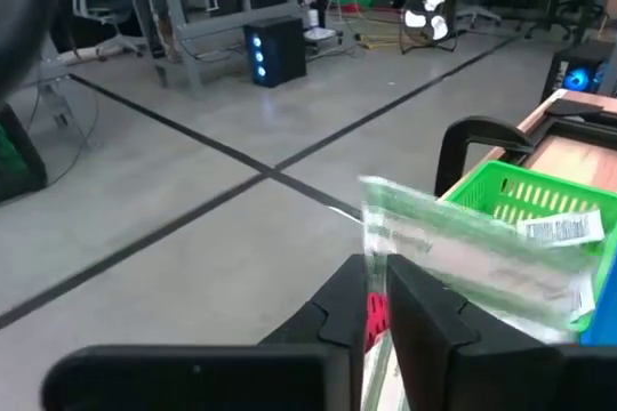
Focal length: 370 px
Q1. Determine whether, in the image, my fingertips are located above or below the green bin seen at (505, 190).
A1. below

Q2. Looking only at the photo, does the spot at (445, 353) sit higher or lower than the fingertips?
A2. lower

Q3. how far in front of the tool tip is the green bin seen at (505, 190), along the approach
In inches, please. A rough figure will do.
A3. 9 inches

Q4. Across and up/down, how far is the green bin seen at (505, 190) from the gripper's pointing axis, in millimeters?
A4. right by 134 millimeters, down by 42 millimeters

